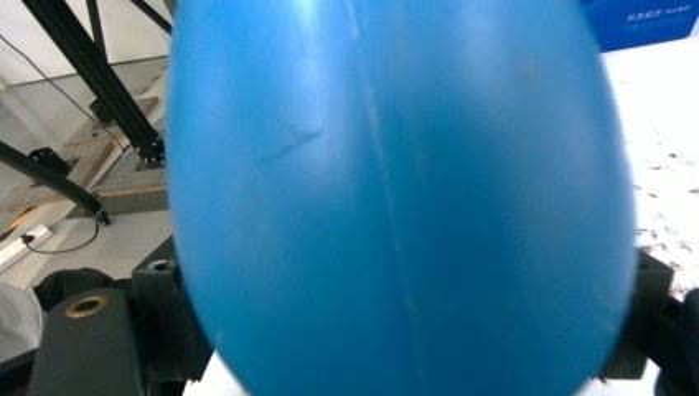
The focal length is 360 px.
Need depth of the point at (225, 380) from the camera.
=> Close to 18.2 centimeters.
Does the bottle seen at (396, 190) fall at a range of less than 3 centimeters from the camera?
=> nope
Could you estimate how far the point at (55, 106) is from the camera?
=> It's roughly 244.1 centimeters from the lens.
Depth-wise, the point at (56, 212) or the point at (91, 122): which comes first?
=> I'd say the point at (56, 212).
Straight-line distance, the bottle seen at (396, 190) to the point at (635, 42)?
=> Estimated: 39.4 centimeters.
Give me the range from the camera to the point at (635, 42).
=> Roughly 31.6 centimeters.
Which is further off, the point at (304, 249) or the point at (33, 167)?
=> It would be the point at (33, 167).
